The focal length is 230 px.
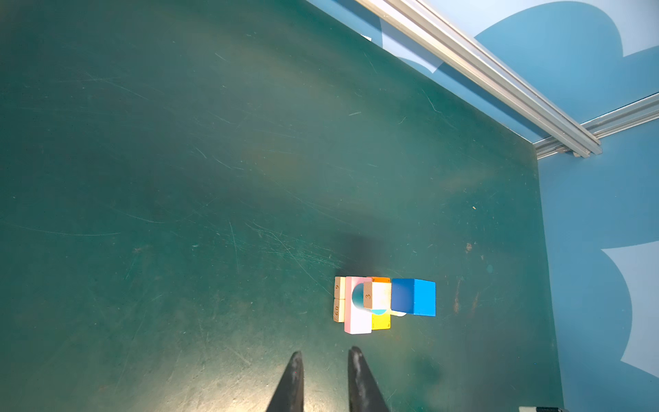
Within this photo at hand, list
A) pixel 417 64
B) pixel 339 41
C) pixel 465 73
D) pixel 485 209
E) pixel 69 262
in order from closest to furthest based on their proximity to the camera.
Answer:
pixel 69 262
pixel 339 41
pixel 465 73
pixel 417 64
pixel 485 209

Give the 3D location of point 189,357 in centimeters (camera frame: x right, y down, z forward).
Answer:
(-12.7, 11.7, 21.5)

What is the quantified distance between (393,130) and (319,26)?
17.9cm

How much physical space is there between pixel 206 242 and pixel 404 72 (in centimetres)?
41.0

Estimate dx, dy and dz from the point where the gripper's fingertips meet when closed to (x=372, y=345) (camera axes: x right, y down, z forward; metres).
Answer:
(0.063, 0.100, 0.211)

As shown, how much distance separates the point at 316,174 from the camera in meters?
0.30

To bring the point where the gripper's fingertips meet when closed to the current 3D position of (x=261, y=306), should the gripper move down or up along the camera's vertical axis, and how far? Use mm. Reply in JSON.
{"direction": "down", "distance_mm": 34}

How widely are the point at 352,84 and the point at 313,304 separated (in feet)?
0.99

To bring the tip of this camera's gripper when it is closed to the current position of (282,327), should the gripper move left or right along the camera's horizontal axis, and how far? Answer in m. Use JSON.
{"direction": "left", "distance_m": 0.047}

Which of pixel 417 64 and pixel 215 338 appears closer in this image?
pixel 215 338

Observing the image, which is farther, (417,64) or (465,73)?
(417,64)

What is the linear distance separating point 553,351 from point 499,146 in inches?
17.19

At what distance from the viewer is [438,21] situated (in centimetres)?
31.9

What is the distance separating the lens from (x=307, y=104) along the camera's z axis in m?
0.31

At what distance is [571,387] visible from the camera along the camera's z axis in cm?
48.2

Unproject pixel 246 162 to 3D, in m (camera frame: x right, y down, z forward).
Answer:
(-0.091, -0.064, 0.264)

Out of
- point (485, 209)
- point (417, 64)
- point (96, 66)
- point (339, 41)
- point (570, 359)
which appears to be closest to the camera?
point (96, 66)

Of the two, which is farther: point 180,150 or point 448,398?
point 448,398

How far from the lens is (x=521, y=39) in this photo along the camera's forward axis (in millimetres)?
374

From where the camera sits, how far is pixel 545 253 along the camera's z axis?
1.798 feet

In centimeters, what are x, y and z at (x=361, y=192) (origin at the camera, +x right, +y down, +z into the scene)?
(5.1, -4.0, 33.1)

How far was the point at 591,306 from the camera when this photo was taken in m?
0.48

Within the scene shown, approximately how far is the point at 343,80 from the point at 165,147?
0.25m

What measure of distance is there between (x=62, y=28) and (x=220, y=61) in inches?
5.10

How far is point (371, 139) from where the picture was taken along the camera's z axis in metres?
0.35

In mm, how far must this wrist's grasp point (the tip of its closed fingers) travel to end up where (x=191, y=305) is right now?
182

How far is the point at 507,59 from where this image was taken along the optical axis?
403 millimetres
